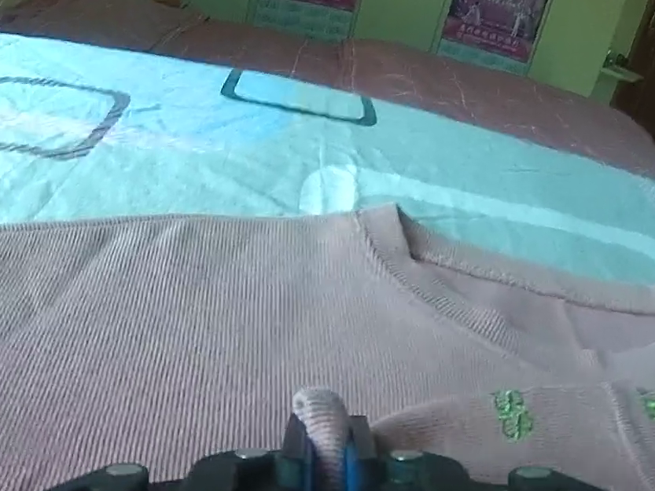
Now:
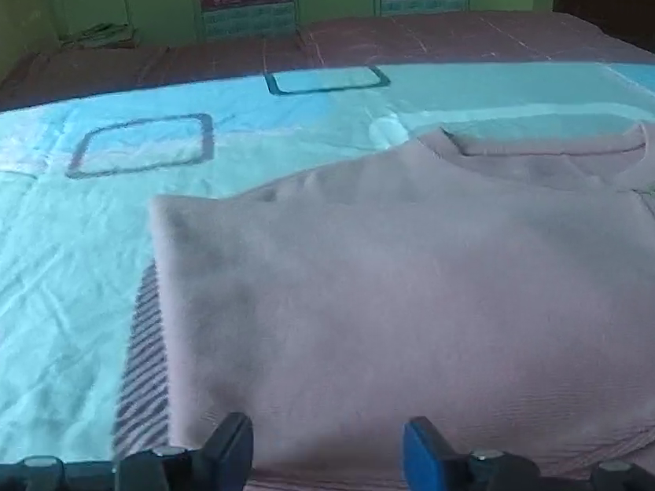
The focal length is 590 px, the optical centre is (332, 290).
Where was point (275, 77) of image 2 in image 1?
[242, 75]
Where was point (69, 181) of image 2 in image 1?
out of view
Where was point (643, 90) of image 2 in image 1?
out of view
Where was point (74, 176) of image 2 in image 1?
out of view
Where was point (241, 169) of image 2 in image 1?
[104, 183]
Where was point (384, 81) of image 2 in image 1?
[368, 119]
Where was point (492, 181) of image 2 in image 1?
[433, 316]
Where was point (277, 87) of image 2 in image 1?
[233, 88]
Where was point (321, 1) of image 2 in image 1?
[381, 22]
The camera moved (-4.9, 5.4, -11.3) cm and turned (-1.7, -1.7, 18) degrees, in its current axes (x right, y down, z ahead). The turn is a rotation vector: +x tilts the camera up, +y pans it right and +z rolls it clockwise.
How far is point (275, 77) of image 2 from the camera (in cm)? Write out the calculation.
In image 1: (242, 75)
Lens distortion: too large to triangulate
Depth by eye ~ 52.0 cm
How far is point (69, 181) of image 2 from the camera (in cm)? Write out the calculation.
In image 1: out of view, so can't triangulate
Depth by eye ~ 36.0 cm
